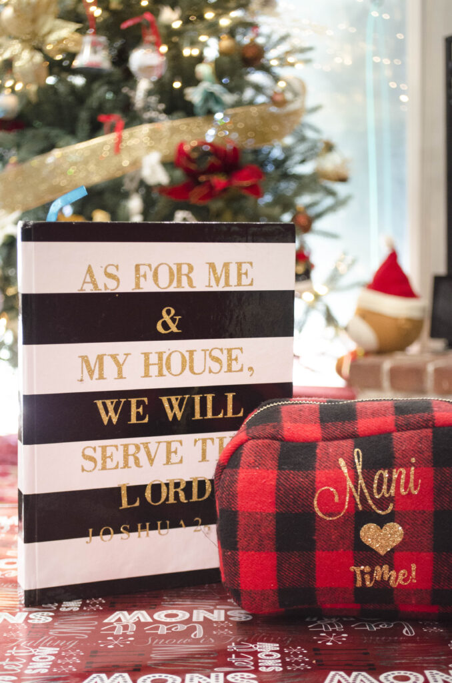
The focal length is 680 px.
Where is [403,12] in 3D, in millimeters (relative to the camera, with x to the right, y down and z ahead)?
(735, -1367, 2822)

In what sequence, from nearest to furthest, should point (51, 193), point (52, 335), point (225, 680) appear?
point (225, 680), point (52, 335), point (51, 193)

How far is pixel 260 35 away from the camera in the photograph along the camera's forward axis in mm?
1816

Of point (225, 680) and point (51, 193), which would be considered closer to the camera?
point (225, 680)

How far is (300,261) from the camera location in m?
1.91

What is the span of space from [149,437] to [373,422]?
19 cm

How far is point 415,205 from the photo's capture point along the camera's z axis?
2855 mm

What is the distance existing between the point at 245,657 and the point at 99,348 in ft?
0.83

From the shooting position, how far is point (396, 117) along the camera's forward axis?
9.64 ft

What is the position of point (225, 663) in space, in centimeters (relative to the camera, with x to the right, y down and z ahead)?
(0, 20, 43)

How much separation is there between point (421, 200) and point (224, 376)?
2.47m

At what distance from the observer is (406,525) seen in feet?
1.54

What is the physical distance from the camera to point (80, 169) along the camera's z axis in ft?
5.27

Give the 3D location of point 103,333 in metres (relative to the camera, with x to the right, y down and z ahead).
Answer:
(-0.10, -0.01, 0.54)

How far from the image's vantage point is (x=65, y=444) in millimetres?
539

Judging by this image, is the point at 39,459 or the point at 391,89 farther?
the point at 391,89

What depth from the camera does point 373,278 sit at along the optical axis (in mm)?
2246

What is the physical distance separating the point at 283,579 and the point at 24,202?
135 centimetres

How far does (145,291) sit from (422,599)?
31 cm

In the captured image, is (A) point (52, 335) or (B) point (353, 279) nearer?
(A) point (52, 335)

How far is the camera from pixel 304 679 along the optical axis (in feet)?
1.33

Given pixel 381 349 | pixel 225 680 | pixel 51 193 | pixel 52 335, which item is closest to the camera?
pixel 225 680

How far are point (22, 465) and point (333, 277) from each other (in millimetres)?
1745
